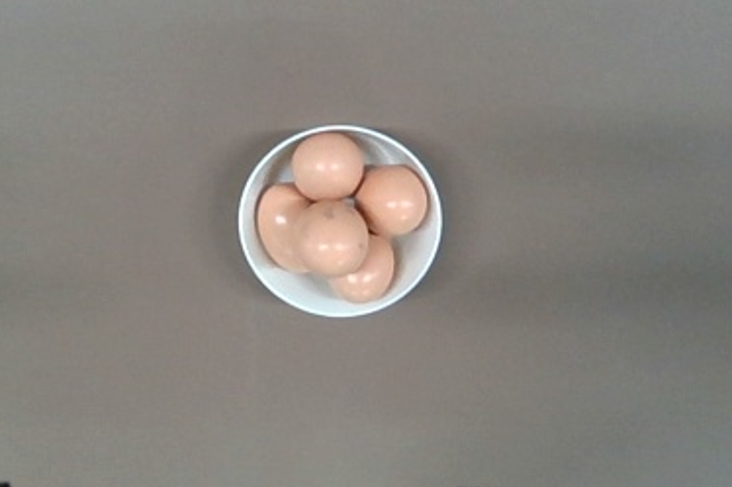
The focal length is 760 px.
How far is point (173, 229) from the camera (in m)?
0.50
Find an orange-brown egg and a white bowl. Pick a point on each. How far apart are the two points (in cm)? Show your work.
Orange-brown egg: at (392, 198), depth: about 43.6 cm
White bowl: at (310, 294), depth: about 47.3 cm
Difference in the image plane: about 7.4 cm
Depth difference = 47.3 - 43.6 = 3.7 cm
Distance = sqrt(difference in the image plane^2 + depth difference^2) = sqrt(7.4^2 + 3.7^2) = 8.3 cm
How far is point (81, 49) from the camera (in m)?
0.47
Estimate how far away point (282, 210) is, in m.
0.46
